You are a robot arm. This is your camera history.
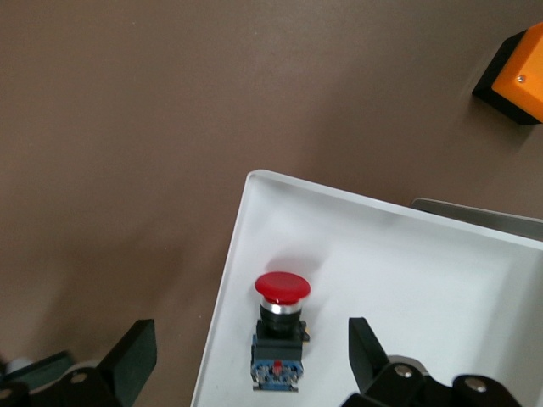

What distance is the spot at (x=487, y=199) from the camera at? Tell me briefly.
39.8cm from the camera.
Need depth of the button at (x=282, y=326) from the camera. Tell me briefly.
22.4cm.
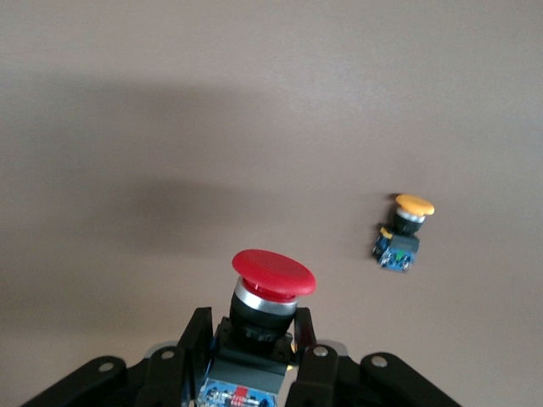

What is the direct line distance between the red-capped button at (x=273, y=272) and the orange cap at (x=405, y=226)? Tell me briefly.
My estimate is 22.6cm.
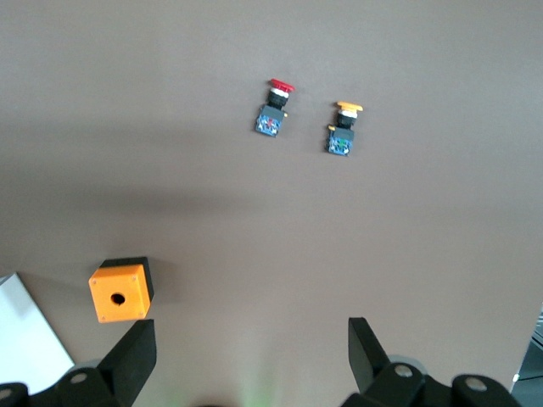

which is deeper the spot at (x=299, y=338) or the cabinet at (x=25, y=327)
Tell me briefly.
That would be the spot at (x=299, y=338).
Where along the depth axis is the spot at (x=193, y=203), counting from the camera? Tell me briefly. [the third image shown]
Maybe 52.9cm.
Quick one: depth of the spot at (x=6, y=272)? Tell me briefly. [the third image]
Looks like 53.1cm.
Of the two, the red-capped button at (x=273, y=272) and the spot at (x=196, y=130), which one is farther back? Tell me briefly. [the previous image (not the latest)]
That's the spot at (x=196, y=130).
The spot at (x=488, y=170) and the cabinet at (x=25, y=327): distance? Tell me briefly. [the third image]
Around 80.4cm, point to point.
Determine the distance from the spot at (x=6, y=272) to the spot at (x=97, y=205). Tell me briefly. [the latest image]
About 19.5cm.
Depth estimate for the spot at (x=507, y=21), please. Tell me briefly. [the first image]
Roughly 36.7cm from the viewpoint.
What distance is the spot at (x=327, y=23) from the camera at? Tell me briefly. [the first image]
About 35.7cm.
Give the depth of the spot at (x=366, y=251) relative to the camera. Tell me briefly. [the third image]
About 58.9cm from the camera.
